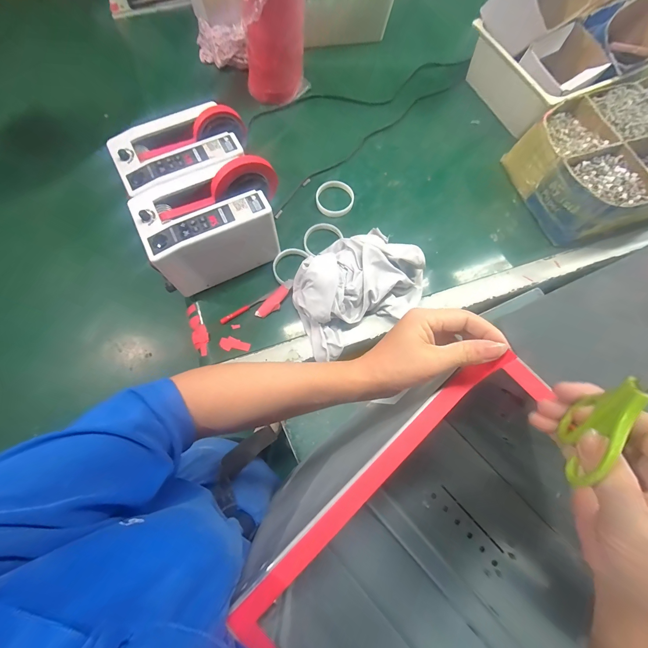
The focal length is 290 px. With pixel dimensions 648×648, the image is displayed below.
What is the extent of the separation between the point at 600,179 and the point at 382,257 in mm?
460

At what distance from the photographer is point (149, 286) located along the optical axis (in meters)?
1.77

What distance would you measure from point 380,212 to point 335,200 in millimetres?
102

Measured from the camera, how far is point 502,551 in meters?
0.48

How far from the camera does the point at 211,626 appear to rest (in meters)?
0.17

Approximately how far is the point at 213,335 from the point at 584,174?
794 mm

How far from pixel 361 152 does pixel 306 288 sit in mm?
397

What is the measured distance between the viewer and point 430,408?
244mm

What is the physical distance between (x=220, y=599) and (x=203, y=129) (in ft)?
2.10

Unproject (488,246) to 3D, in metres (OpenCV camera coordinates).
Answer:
(0.355, -0.166, 0.631)

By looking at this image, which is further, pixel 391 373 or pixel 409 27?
pixel 409 27

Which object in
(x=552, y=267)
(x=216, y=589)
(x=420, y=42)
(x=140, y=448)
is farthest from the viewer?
(x=420, y=42)

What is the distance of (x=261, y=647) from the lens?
0.20 meters

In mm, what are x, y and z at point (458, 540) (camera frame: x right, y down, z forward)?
(228, 367, 496)

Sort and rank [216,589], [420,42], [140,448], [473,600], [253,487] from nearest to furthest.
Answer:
[216,589] < [140,448] < [253,487] < [473,600] < [420,42]

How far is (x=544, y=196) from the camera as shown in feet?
2.03

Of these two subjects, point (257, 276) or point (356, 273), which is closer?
point (356, 273)

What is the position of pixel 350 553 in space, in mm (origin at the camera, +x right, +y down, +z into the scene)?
(48, 416, 530)

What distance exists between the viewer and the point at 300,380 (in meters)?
0.25

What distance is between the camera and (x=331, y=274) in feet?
1.74

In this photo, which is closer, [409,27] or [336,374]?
[336,374]

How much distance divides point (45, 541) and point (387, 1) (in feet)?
3.70

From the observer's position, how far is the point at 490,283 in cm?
60.7
